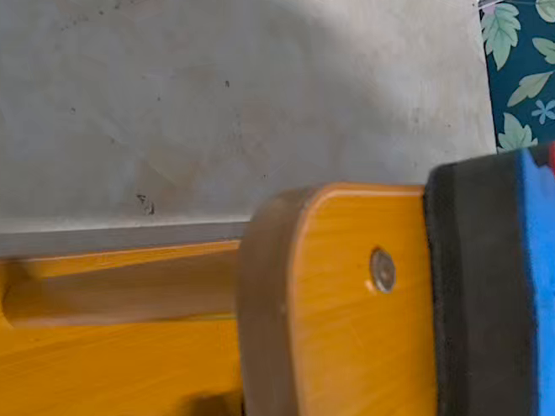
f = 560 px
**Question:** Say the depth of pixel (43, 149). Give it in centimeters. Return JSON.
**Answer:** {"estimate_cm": 21.9}

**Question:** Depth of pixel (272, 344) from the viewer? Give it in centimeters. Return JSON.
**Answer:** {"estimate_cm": 7.9}

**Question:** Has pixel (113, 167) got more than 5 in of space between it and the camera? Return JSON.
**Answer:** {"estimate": true}

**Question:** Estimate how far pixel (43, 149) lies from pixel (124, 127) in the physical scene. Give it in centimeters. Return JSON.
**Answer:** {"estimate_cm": 4.2}

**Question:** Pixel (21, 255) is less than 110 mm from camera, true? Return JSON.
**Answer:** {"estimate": false}

